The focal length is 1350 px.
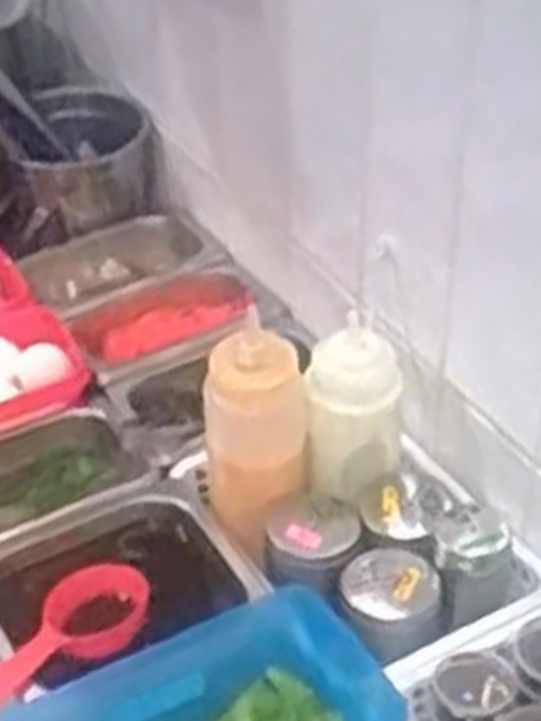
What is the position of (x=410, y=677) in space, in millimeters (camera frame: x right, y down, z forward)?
(86, 195, 817)

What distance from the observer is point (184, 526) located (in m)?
0.947

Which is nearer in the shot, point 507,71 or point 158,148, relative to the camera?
point 507,71

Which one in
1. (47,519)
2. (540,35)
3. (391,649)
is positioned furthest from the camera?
(47,519)

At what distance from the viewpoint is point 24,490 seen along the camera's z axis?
40.28 inches

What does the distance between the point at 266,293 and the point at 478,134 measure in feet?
1.004

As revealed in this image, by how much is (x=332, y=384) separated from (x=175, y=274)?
0.298 meters

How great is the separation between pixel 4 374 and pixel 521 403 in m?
0.406

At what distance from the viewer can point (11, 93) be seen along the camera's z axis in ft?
4.106

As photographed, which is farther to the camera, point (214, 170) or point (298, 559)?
point (214, 170)

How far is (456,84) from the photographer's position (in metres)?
0.849

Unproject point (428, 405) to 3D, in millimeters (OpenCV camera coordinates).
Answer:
(113, 32, 966)

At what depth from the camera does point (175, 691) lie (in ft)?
2.654

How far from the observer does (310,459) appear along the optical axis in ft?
3.031

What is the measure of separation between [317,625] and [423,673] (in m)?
0.072

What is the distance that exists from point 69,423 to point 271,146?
0.283m

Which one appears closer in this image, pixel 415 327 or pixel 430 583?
pixel 430 583

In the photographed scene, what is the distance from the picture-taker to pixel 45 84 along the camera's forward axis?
4.277 feet

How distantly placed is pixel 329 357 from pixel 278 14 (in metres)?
0.275

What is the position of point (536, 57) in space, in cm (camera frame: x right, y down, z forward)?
(14.5, -16.3, 76.9)

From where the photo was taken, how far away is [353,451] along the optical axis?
920mm

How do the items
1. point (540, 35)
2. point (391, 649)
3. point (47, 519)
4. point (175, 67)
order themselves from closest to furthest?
point (540, 35) → point (391, 649) → point (47, 519) → point (175, 67)

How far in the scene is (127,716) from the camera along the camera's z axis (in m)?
0.804
